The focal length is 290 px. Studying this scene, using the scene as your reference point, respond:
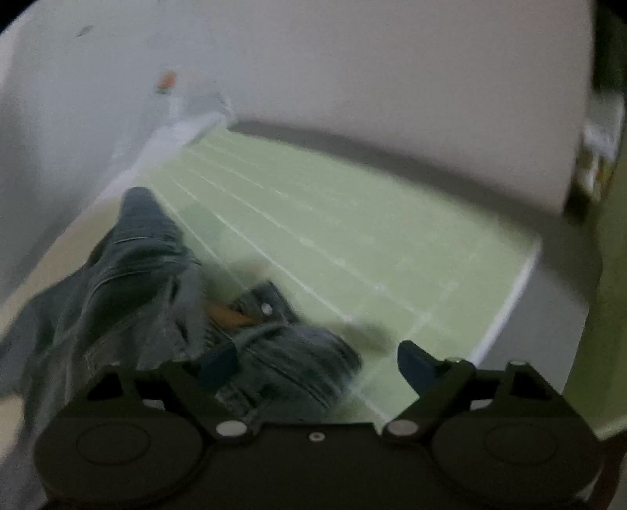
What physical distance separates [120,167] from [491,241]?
0.709m

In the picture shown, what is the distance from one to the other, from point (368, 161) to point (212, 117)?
435 mm

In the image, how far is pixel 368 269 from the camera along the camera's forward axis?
28.6 cm

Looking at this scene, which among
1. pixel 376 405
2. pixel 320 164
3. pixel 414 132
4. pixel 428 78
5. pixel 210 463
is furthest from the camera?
pixel 320 164

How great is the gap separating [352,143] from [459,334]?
0.347 m

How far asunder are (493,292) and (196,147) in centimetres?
67.5

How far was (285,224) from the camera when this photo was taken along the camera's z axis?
1.152ft

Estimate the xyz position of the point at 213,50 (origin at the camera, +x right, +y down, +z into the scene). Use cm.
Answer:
(-24.8, -50.9, 49.0)

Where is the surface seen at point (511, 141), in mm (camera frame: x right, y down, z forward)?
(215, -148, 252)

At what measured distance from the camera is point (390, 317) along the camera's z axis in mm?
247

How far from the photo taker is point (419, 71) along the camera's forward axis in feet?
0.895

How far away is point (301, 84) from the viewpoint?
418 mm

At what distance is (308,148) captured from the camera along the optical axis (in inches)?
18.89

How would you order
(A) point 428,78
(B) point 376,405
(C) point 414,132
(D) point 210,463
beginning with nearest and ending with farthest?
(D) point 210,463 < (B) point 376,405 < (A) point 428,78 < (C) point 414,132

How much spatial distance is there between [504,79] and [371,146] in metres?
0.244

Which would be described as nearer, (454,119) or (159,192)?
(454,119)

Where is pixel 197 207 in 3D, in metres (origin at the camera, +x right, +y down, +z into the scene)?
(-0.195, -0.103, 0.423)

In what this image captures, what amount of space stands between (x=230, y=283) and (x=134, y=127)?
1.622ft

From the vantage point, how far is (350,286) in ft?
0.900

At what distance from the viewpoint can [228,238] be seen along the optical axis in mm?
351

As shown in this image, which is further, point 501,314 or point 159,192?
point 159,192

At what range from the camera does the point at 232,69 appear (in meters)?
0.504

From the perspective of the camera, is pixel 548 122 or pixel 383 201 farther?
pixel 383 201
